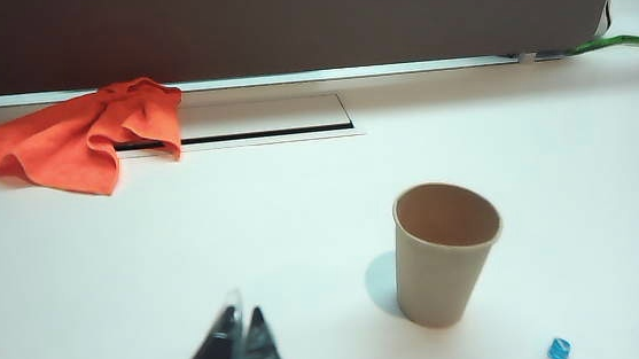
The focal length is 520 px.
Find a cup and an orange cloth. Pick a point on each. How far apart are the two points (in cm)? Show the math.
Cup: at (449, 226), depth: about 41.3 cm
Orange cloth: at (59, 147), depth: about 58.9 cm
Difference across the image: about 39.0 cm
Depth difference = 58.9 - 41.3 = 17.6 cm
Total distance = sqrt(difference across the image^2 + depth difference^2) = sqrt(39.0^2 + 17.6^2) = 42.8 cm
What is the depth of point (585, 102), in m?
0.703
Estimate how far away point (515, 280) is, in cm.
44.2
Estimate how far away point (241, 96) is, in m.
0.721
